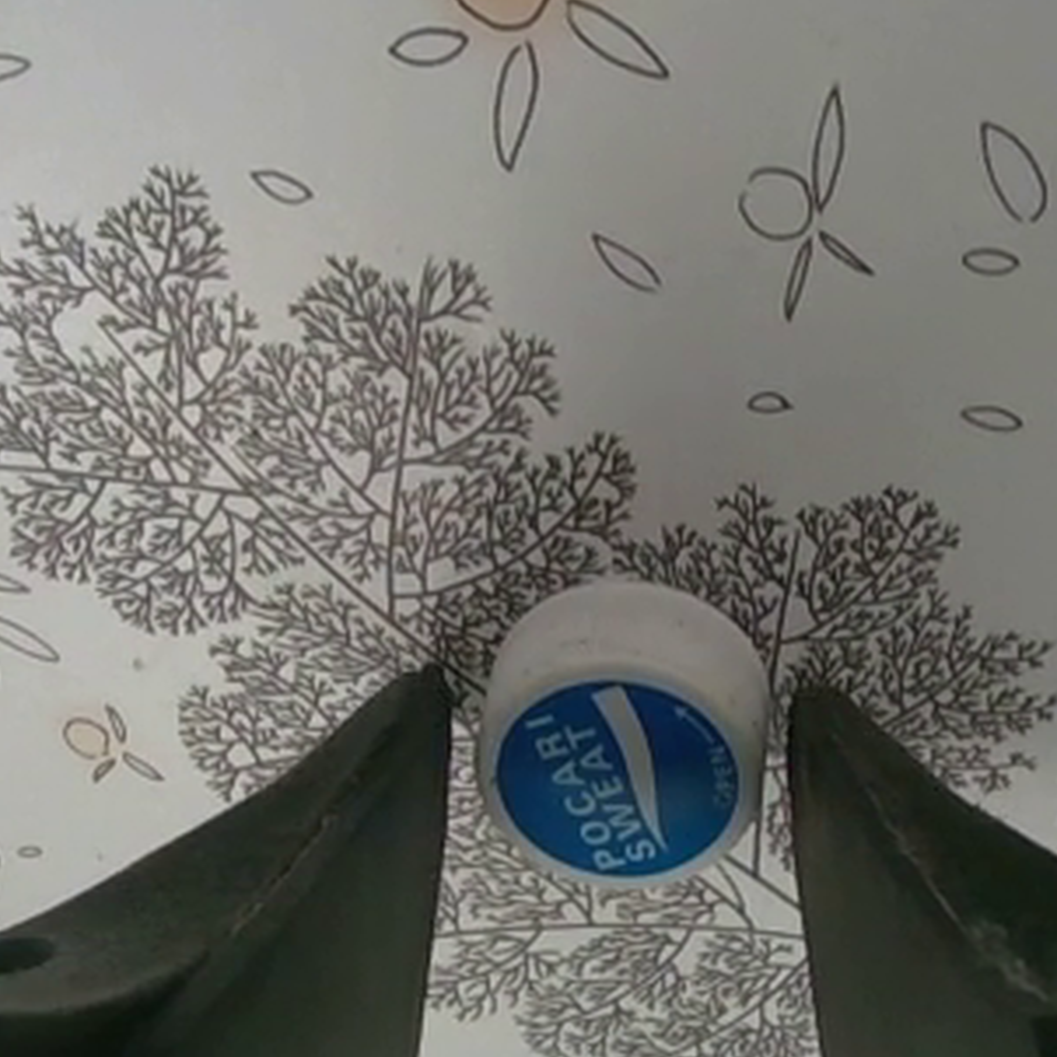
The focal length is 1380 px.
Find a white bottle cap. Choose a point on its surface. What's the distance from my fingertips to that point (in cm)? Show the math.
Where the fingertips would meet: pixel (617, 711), depth ~ 14.9 cm
White bottle cap: pixel (621, 729), depth ~ 13.6 cm
Forward = object depth - fingertip depth = 13.6 - 14.9 = -1.3 cm
Right of the fingertips ~ 0.1 cm
Down from the fingertips ~ 0.0 cm
Straight-line distance = sqrt(forward**2 + right**2 + down**2) = sqrt((-1.3)**2 + 0.1**2 + 0.0**2) = 1.3 cm
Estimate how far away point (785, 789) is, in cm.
15.5
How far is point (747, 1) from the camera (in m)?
0.118
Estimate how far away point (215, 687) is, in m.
0.156
